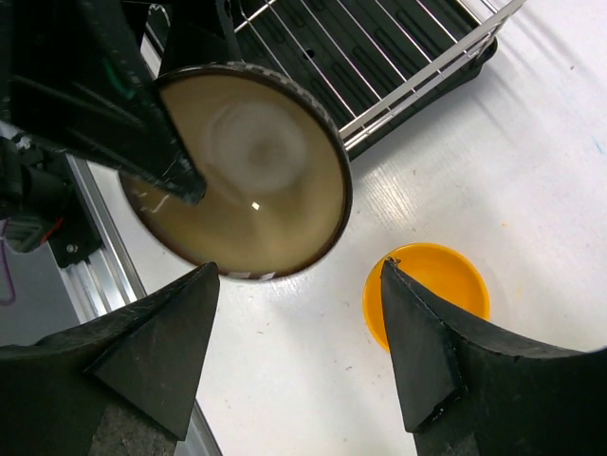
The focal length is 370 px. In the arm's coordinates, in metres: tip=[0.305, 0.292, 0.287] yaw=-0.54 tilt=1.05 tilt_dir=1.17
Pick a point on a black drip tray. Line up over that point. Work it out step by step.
Black drip tray: at (379, 57)
Spot straight below the gripper: (367, 280)
Gap right in the image ≈ 0.024 m
Gap up in the image ≈ 0.244 m
Image right, in the arm's axes = (cos(yaw), sin(yaw)) = (cos(-0.54), sin(-0.54)) = (0.858, -0.514)
Image up, in the arm's axes = (-sin(yaw), cos(yaw)) = (0.514, 0.858)
Move = gap right · image right + gap up · image up = 0.024 · (0.858, -0.514) + 0.244 · (0.514, 0.858) = (0.146, 0.197) m
New position = tip + move = (0.305, 0.292) + (0.146, 0.197) = (0.451, 0.489) m
Distance to move = √(0.146² + 0.197²) = 0.245 m
Lined up before moving (within 0.02 m)? 0.245 ≥ 0.02, so no
